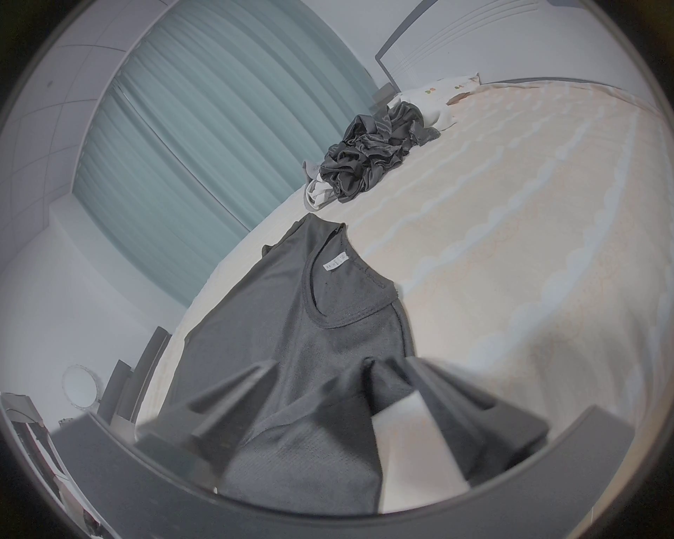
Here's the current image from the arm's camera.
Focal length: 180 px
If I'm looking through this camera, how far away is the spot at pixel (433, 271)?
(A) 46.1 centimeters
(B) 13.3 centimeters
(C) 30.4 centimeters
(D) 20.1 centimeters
B
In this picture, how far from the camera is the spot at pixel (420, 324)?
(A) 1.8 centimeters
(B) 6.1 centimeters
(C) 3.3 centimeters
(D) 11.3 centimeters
D
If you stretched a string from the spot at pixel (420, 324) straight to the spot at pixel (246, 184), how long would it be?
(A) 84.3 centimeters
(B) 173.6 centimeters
B
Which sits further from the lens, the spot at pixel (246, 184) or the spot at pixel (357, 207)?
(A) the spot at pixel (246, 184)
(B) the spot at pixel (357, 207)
A
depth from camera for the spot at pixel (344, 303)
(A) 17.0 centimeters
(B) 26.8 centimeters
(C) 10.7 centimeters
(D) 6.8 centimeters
A
